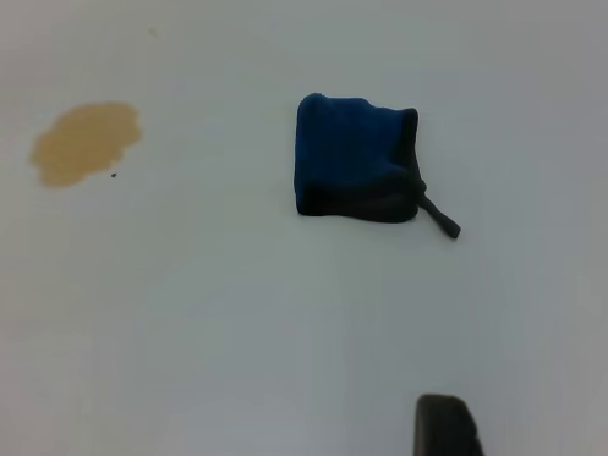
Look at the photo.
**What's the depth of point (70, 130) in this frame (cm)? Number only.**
62.5

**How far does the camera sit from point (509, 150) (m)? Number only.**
0.603

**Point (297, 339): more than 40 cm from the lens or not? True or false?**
true

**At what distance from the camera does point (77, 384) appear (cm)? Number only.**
49.8

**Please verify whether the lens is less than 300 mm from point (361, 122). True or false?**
false

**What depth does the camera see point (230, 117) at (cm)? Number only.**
62.9

